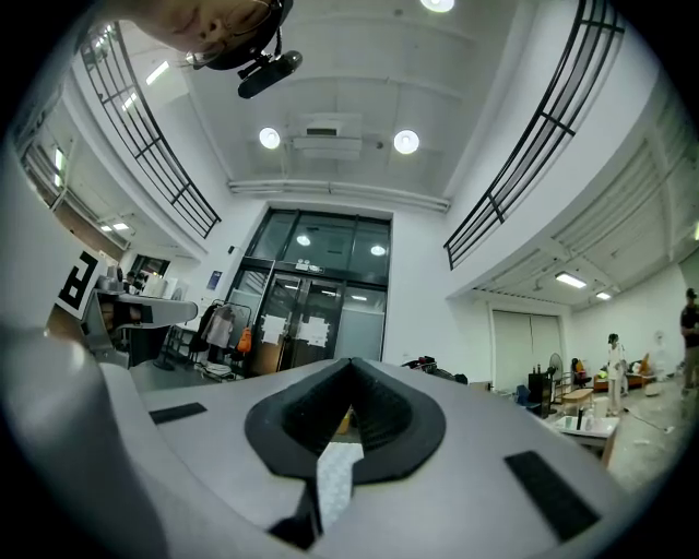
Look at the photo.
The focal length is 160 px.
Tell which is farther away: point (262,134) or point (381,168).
I think point (381,168).
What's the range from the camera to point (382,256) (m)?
Point (382,256) sits about 3.95 m away.
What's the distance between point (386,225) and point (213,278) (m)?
They're about 4.57 m apart.
